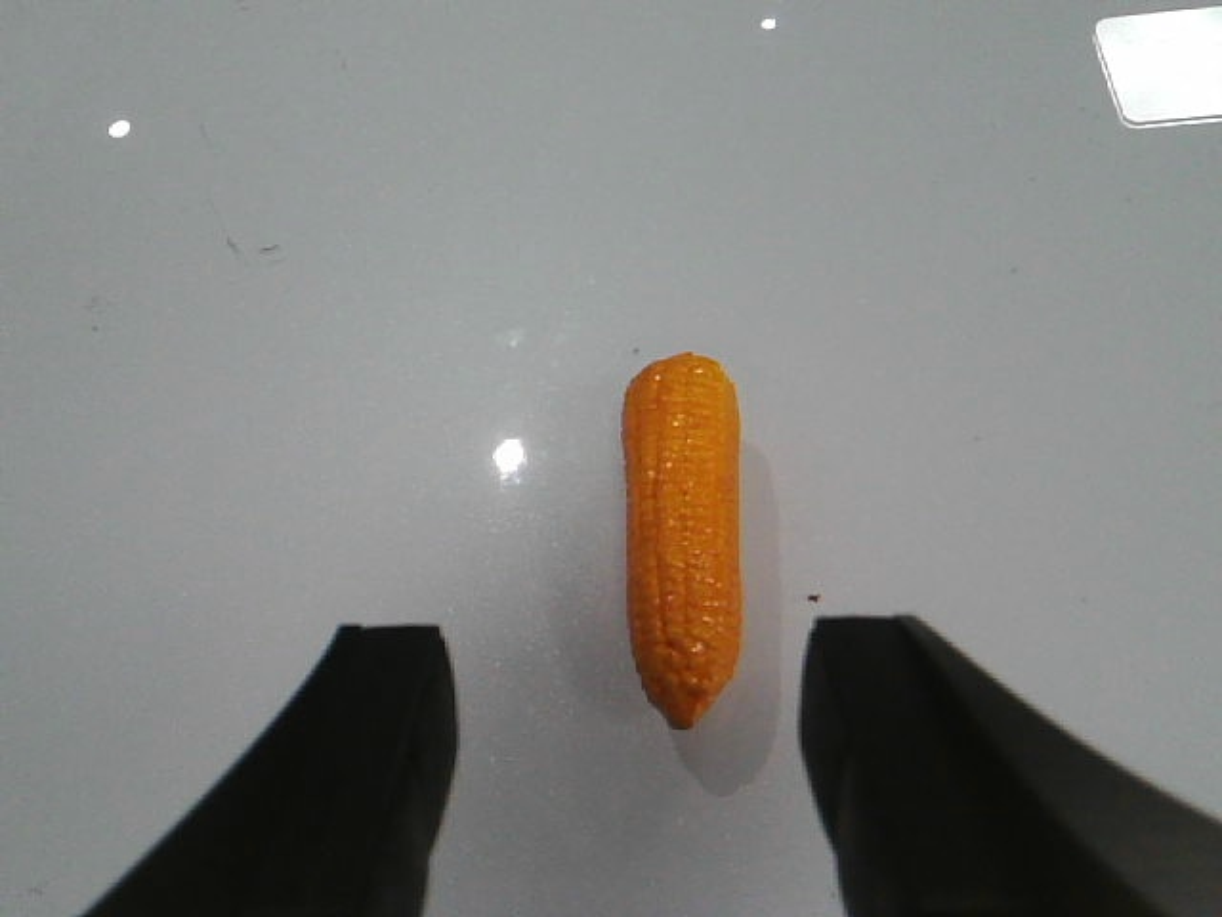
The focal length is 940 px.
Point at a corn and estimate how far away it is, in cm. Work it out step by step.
Location: (680, 405)
Opposite edges: (679, 354), (684, 728)
Size in the image = sqrt((684 - 679)^2 + (728 - 354)^2) = 374 px
Real size: about 13.4 cm
Depth = focal length * real size / size in the image = 940 * 13.4 / 374 = 33.7 cm
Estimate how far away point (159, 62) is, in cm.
56.8
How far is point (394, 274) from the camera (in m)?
0.455
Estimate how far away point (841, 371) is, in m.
0.390
